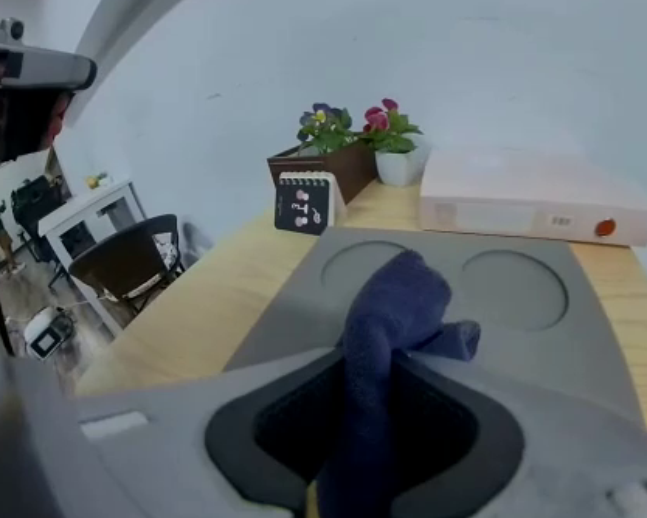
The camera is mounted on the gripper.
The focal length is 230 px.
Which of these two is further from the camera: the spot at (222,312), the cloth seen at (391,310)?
spot at (222,312)

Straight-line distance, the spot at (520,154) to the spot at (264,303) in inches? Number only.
18.4

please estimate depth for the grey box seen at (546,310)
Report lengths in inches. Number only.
4.3

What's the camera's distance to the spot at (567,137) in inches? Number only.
10.1

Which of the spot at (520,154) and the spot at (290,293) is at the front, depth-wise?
spot at (290,293)

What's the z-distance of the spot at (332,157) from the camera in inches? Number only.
13.2

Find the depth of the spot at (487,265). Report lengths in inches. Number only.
6.0

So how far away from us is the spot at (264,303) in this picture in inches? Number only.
10.1

